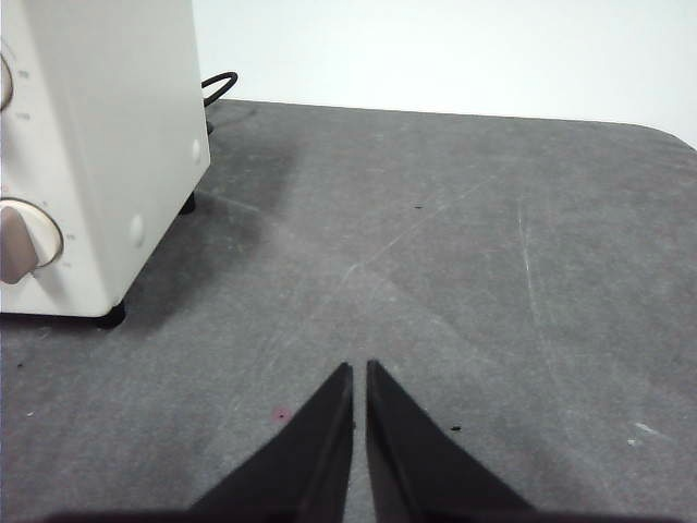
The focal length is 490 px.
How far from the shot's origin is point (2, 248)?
0.218 meters

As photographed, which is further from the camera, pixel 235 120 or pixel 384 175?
pixel 235 120

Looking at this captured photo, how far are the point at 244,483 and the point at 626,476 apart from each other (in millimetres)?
226

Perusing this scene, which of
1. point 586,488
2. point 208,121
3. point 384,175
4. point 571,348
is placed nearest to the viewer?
point 586,488

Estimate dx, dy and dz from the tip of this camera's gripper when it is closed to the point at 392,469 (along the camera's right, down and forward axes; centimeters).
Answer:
(0.5, 0.5, -4.1)

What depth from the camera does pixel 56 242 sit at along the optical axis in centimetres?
23.4

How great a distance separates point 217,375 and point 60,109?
148 millimetres

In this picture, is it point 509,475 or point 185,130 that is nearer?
point 509,475

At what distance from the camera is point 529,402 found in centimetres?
26.6

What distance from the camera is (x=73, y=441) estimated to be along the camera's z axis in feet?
0.751

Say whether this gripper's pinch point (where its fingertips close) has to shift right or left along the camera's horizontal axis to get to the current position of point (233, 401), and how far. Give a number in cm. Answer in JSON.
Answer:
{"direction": "left", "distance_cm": 6.5}

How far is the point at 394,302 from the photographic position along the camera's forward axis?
330 mm

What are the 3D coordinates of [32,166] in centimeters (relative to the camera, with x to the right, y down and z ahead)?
(-14.1, -4.1, 21.3)

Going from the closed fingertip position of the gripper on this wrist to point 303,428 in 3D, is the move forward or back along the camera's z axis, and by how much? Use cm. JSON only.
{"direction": "back", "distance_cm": 3.6}

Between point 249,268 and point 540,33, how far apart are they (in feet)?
1.631

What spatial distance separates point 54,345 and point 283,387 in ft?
0.434

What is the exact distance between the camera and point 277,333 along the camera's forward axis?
29.7 cm

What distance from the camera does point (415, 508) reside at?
67mm

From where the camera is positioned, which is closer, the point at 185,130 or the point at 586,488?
the point at 586,488

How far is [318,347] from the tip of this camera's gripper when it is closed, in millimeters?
171

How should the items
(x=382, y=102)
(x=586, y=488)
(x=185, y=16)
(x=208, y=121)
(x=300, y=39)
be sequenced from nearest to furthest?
1. (x=586, y=488)
2. (x=185, y=16)
3. (x=208, y=121)
4. (x=300, y=39)
5. (x=382, y=102)

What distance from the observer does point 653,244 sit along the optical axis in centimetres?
41.6

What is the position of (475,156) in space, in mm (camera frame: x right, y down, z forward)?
(134, -118, 559)

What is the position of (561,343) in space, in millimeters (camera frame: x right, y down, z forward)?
(127, 52, 306)

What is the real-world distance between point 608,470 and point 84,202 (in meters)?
0.276

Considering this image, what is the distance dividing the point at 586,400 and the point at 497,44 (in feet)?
1.647

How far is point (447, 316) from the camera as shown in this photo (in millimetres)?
321
